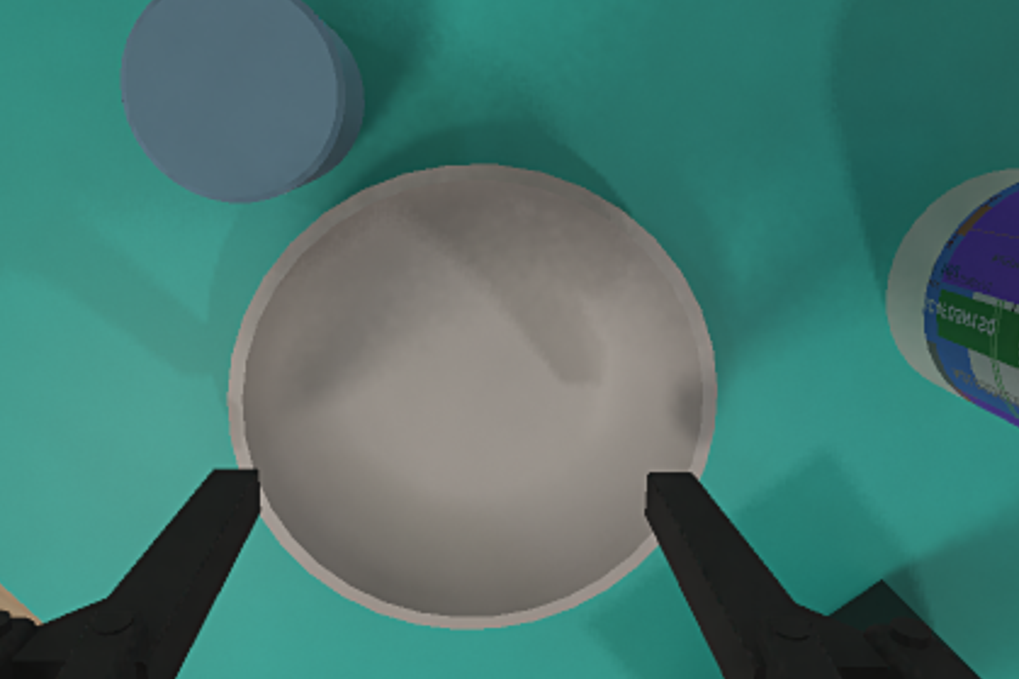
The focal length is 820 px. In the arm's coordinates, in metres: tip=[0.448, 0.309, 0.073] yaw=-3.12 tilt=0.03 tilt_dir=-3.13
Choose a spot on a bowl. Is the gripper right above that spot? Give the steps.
Bowl: at (470, 395)
Going straight down, the gripper lands at: (449, 426)
Error right in the image ≈ 0.005 m
Error up in the image ≈ 0.008 m
Image right, in the arm's axes = (cos(yaw), sin(yaw)) = (cos(-3.12), sin(-3.12)) = (-1.000, -0.022)
Image up, in the arm's axes = (-sin(yaw), cos(yaw)) = (0.022, -1.000)
Move = error right · image right + error up · image up = 0.005 · (-1.000, -0.022) + 0.008 · (0.022, -1.000) = (-0.005, -0.008) m
Goal = tip + move = (0.448, 0.309) + (-0.005, -0.008) = (0.443, 0.301) m
Distance to move = √((-0.005)² + (-0.008)²) = 0.009 m
Lined up (within 0.02 m)? 0.009 < 0.02, so yes
